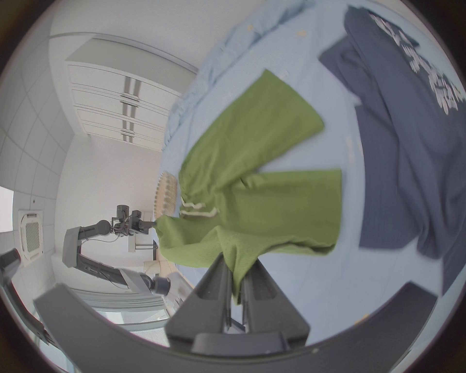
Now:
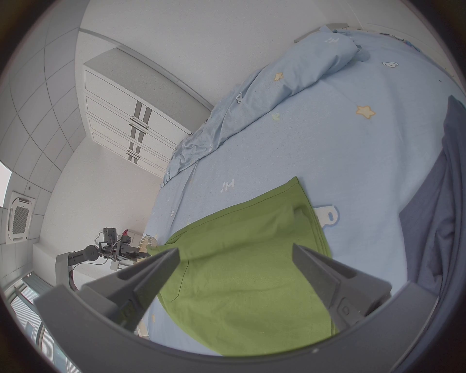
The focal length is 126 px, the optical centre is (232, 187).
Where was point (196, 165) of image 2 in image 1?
[196, 107]
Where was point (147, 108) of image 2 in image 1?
[136, 80]
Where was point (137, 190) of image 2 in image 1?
[138, 168]
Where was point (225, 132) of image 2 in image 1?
[216, 73]
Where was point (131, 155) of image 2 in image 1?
[126, 134]
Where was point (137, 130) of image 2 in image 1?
[129, 105]
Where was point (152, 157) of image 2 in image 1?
[147, 130]
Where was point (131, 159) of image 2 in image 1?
[126, 138]
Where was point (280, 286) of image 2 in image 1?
[267, 108]
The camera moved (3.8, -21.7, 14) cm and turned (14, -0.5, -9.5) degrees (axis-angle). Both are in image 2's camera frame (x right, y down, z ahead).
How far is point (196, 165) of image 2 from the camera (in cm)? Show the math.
Match in image 1: (196, 107)
Lens distortion: too large to triangulate
Estimated depth ≈ 61.6 cm
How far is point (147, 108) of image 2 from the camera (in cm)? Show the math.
Match in image 1: (136, 80)
Lens distortion: too large to triangulate
Estimated depth ≈ 96.1 cm
